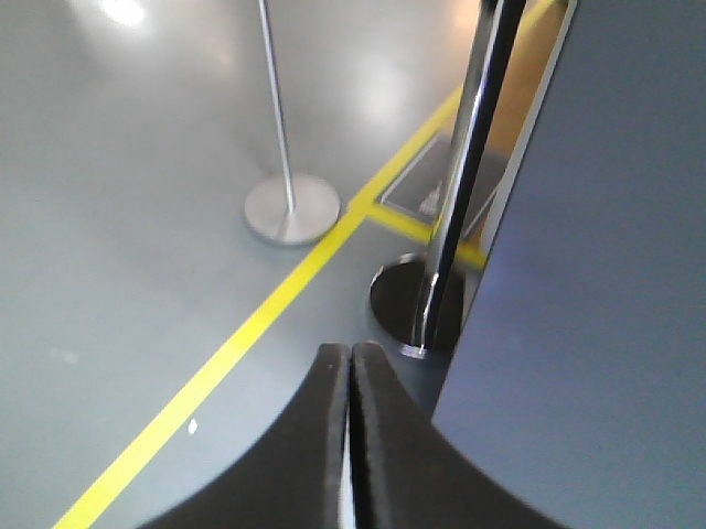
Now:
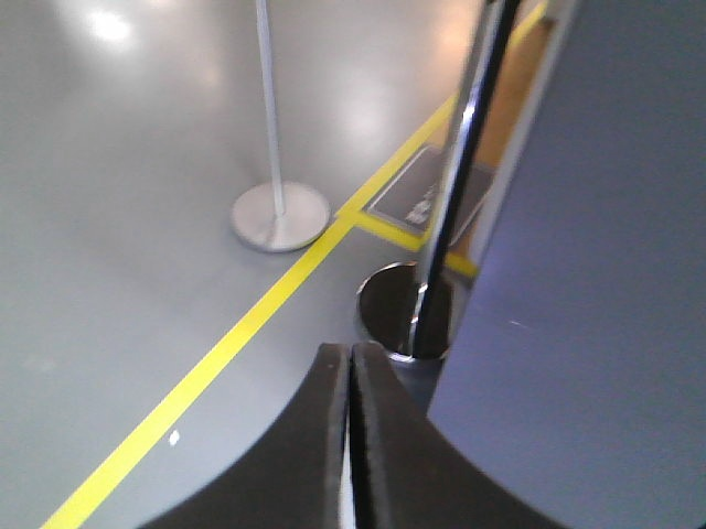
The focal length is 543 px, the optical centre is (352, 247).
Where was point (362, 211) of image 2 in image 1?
[374, 202]
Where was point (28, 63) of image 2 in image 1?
[43, 58]
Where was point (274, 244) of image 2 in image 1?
[286, 237]
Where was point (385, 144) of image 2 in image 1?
[397, 133]
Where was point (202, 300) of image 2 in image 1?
[217, 294]
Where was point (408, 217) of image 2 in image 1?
[420, 208]
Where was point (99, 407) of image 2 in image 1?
[120, 400]
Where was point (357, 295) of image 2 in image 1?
[369, 288]
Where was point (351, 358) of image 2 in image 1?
on the gripper
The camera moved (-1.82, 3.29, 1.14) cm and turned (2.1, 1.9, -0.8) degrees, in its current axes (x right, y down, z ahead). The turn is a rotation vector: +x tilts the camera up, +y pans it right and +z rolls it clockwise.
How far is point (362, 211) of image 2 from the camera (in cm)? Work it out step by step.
Match in image 1: (374, 202)
Lens distortion: small
Corrected for the turn = (374, 202) rotated by (-2.1, -1.9, 0.8) degrees = (356, 222)
Shift in y = 222 - 211 = 11 px
Pixels from centre = 222 - 247 = -25 px
Depth = (focal length × move down - pixels from centre × move ahead) / shift = (543 × 3.29 - (-25) × 1.14) / 11 = (1786.47 - (-28.5)) / 11 = 1814.97 / 11 = 165.0 cm
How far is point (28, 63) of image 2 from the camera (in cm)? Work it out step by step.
Match in image 1: (43, 58)
Lens distortion: small
Corrected for the turn = (43, 58) rotated by (-2.1, -1.9, 0.8) degrees = (25, 72)
Shift in y = 72 - 63 = 9 px, too small to triangulate
Depth ≈ 210.5 cm
